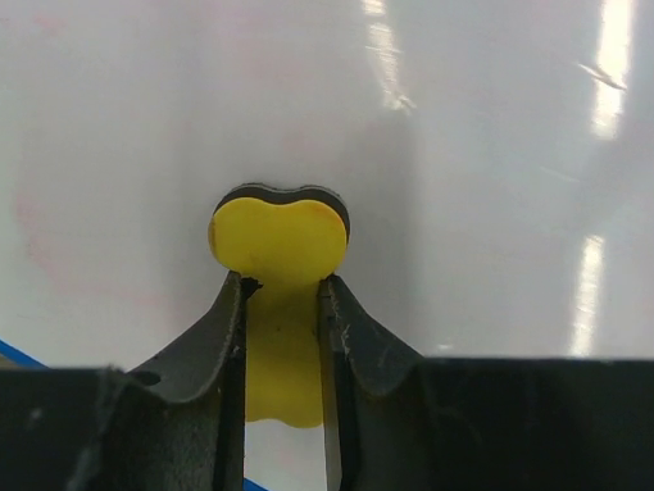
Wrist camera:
Operator: How far does the camera sit from the spot at pixel (x=284, y=389)?
Robot: 14.8 cm
Operator: Can you see the yellow eraser? Reply YES or NO.
Robot: YES
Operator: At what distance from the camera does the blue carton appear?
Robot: No blue carton in view
